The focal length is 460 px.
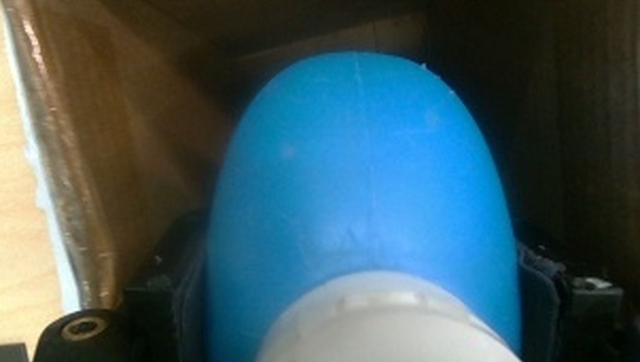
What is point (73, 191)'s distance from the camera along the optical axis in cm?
8.4

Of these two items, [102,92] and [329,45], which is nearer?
[102,92]

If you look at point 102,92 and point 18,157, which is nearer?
point 102,92

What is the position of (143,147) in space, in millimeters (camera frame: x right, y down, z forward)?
(-43, -8, 112)

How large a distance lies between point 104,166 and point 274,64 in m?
0.143

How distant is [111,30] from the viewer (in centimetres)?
10.7

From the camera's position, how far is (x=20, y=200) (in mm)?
269

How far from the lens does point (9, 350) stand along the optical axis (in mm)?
278

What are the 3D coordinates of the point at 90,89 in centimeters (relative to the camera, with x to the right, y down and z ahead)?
(-4.7, -1.9, 9.3)

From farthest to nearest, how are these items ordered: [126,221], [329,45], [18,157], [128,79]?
[18,157] → [329,45] → [128,79] → [126,221]

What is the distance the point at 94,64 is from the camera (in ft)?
0.318

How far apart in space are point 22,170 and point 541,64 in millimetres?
279

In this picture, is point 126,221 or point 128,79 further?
point 128,79

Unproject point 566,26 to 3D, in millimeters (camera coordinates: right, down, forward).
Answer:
(49, -30, 94)

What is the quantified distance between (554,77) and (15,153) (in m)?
0.284

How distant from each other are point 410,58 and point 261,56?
0.233 ft

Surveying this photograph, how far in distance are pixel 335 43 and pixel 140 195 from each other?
6.36 inches

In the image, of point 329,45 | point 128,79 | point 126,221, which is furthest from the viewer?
point 329,45

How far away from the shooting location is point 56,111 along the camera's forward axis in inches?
3.24

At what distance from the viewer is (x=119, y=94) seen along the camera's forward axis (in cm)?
10.5

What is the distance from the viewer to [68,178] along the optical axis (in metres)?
0.084

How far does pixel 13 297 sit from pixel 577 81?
12.47 inches

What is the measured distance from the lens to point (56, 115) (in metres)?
0.082
